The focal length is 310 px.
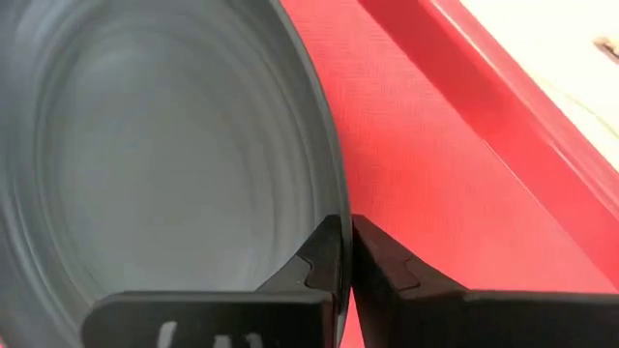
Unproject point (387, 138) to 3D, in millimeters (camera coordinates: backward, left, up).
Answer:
(-126, -31, 15)

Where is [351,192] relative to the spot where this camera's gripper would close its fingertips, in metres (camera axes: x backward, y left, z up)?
(-0.024, -0.007, 0.012)

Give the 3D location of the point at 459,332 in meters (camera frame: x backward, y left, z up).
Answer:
(-0.039, -0.019, -0.019)

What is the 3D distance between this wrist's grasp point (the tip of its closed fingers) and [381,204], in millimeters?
29

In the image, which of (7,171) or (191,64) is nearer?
(191,64)

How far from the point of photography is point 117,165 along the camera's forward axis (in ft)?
0.48

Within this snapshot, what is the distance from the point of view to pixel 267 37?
112 mm

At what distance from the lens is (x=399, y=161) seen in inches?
4.98

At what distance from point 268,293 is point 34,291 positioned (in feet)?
0.67

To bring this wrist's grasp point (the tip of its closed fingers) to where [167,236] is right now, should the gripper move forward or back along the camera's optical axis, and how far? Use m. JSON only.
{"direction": "forward", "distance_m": 0.037}

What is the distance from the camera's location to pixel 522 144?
0.11 m

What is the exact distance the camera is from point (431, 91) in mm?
120

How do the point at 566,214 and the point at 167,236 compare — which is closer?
the point at 566,214

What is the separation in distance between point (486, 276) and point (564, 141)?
0.196ft

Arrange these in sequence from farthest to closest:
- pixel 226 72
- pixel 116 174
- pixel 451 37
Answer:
pixel 116 174, pixel 226 72, pixel 451 37

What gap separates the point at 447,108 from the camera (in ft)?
0.39

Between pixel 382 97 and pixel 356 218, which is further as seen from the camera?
pixel 382 97

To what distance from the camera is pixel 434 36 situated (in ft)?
0.35

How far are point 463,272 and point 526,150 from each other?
0.05m

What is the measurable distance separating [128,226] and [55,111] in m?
0.07

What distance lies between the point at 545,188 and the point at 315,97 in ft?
0.29

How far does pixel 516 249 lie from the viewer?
121mm

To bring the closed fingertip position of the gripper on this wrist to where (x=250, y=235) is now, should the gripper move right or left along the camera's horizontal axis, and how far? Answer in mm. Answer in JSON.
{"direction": "left", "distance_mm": 37}

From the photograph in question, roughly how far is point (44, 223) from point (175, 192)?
86 millimetres

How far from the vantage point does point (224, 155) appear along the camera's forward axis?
5.16 inches

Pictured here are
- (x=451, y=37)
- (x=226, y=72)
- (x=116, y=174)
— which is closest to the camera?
(x=451, y=37)

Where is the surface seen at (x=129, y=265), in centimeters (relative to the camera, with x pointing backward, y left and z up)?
(-15.6, 9.1, -4.4)
